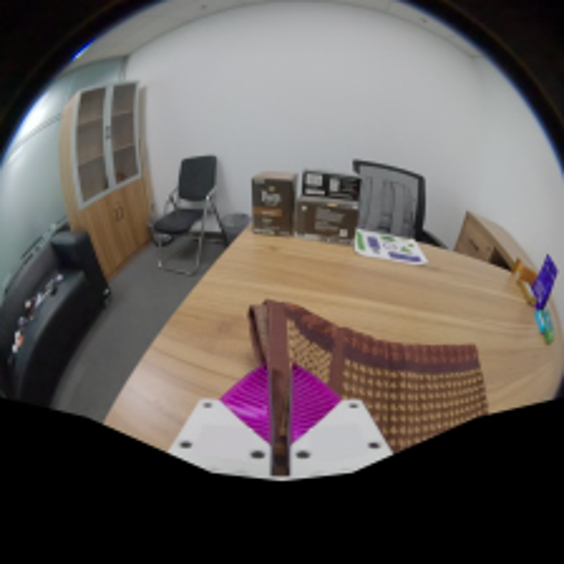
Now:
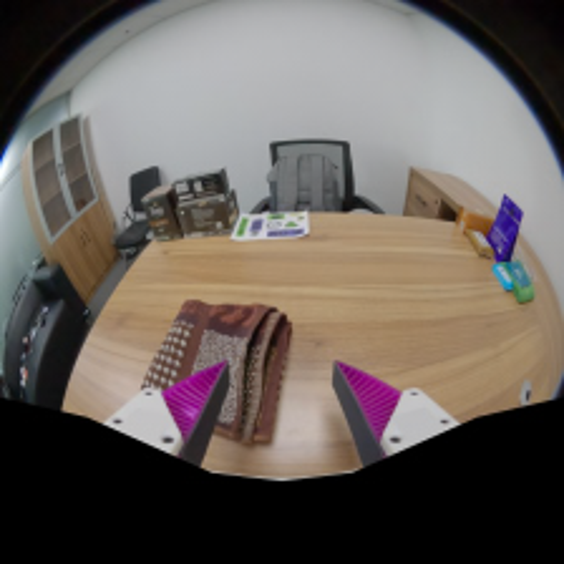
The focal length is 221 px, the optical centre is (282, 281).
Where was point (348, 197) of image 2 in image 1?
[419, 230]
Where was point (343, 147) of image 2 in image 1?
[419, 181]
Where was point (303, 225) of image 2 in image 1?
[417, 253]
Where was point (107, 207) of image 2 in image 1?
[148, 187]
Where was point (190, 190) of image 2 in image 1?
[323, 185]
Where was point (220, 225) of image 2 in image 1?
[345, 233]
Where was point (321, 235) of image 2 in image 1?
[434, 266]
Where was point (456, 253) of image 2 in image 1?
[516, 299]
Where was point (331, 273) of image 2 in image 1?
[455, 304]
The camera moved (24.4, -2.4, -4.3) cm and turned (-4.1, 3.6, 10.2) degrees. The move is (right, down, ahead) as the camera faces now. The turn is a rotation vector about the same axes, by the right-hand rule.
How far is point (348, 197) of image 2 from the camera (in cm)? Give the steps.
Same point in image 1: (419, 230)
Lens distortion: too large to triangulate
Depth by eye ≈ 103.5 cm
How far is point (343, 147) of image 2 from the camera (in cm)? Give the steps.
Same point in image 1: (419, 181)
Lens distortion: too large to triangulate
Depth by eye ≈ 94.7 cm
